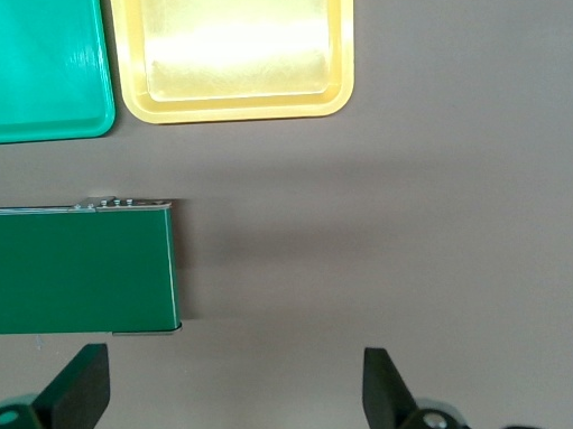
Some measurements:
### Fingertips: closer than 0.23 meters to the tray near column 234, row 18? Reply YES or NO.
NO

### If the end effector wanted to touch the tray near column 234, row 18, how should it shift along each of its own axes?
left: 0.025 meters; up: 0.229 meters; forward: 0.366 meters

